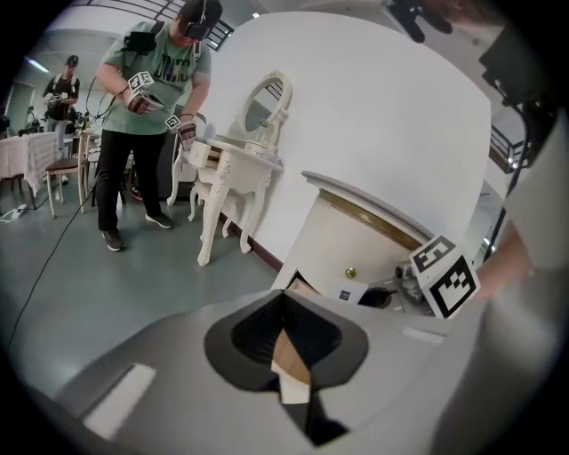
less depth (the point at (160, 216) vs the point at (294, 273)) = The point at (294, 273)
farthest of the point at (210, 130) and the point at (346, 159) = The point at (210, 130)
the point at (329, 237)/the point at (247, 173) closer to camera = The point at (329, 237)
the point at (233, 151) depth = 60 centimeters
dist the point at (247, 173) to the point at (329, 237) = 65 centimeters
